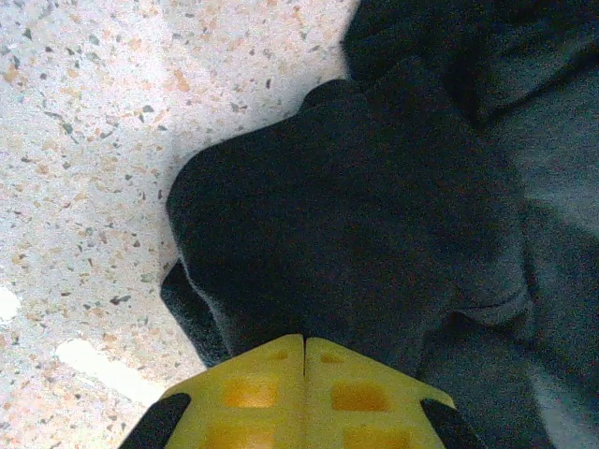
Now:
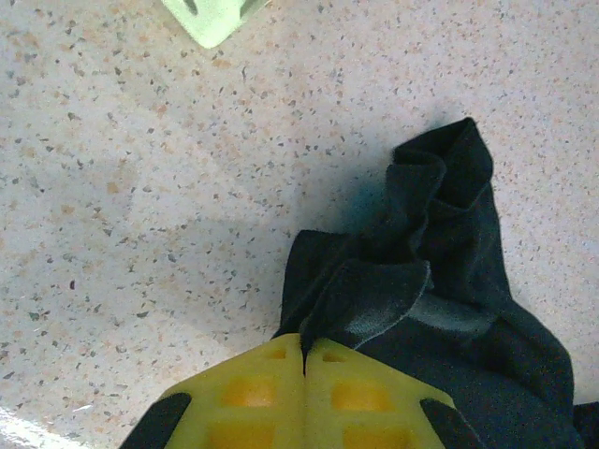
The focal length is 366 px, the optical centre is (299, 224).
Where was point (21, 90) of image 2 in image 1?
out of view
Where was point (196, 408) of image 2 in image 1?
on the gripper
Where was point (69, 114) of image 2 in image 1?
out of view
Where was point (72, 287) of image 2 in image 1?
[268, 86]
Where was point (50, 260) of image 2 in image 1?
[252, 52]
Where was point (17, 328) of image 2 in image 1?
[220, 117]
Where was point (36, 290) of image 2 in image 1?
[238, 81]
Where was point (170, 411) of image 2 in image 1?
on the gripper
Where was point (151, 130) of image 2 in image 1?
out of view
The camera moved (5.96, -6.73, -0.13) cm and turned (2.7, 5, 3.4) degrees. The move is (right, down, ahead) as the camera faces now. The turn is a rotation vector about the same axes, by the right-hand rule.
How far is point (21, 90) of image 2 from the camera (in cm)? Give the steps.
Same point in image 1: out of view, so can't triangulate
Estimated depth ≈ 12.4 cm
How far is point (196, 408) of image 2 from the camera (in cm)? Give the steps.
Same point in image 1: it moves with the camera, so can't triangulate
Estimated depth ≈ 6.0 cm
